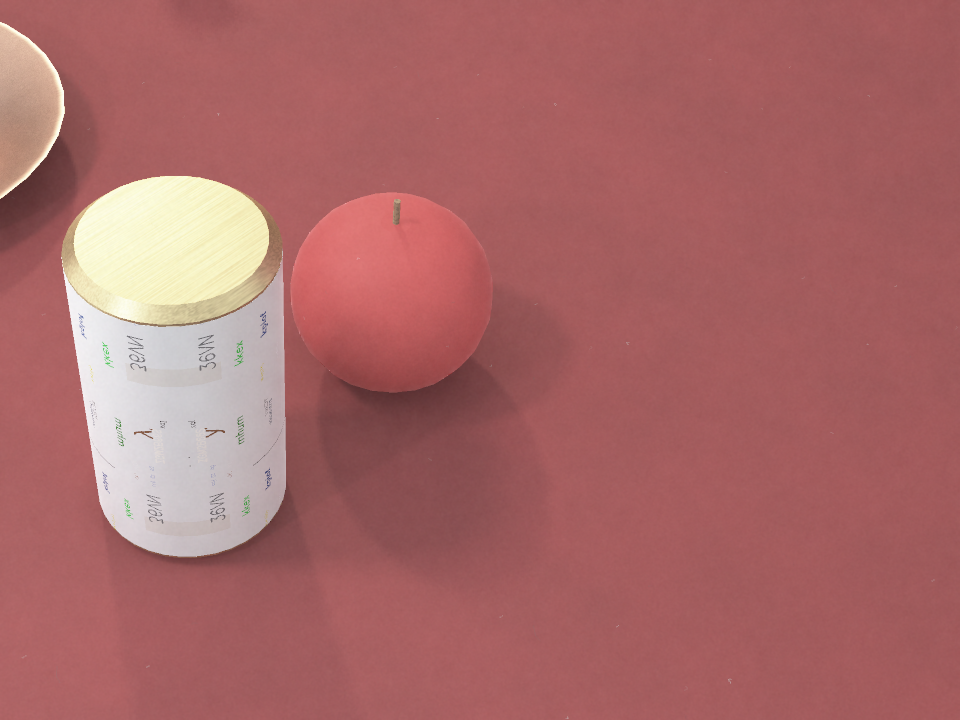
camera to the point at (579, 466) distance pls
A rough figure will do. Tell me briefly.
Looks like 572 mm.

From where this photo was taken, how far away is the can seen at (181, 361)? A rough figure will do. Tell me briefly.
Roughly 453 mm from the viewpoint.

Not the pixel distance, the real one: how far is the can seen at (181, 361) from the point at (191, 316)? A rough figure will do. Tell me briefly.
About 17 mm.

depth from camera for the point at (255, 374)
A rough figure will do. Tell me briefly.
Roughly 475 mm.

